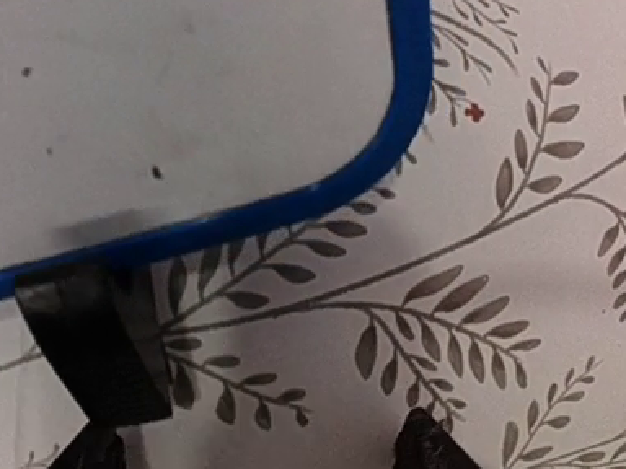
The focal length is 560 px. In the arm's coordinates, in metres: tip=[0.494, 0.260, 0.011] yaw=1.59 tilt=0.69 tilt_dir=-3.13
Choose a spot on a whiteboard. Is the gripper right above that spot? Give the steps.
Whiteboard: pixel (44, 2)
Spot straight below the gripper: (259, 436)
Offset right in the picture ≈ -0.022 m
Offset up in the picture ≈ 0.057 m
Picture right, in the arm's axes = (cos(yaw), sin(yaw)) = (cos(1.59), sin(1.59)) = (-0.019, 1.000)
Picture up, in the arm's axes = (-sin(yaw), cos(yaw)) = (-1.000, -0.019)
Move = offset right × picture right + offset up × picture up = -0.022 × (-0.019, 1.000) + 0.057 × (-1.000, -0.019) = (-0.057, -0.023) m
New position = tip + move = (0.494, 0.260) + (-0.057, -0.023) = (0.437, 0.237) m
Length of the move = √((-0.057)² + (-0.023)²) = 0.061 m
Lined up (within 0.02 m)? 0.061 ≥ 0.02, so no
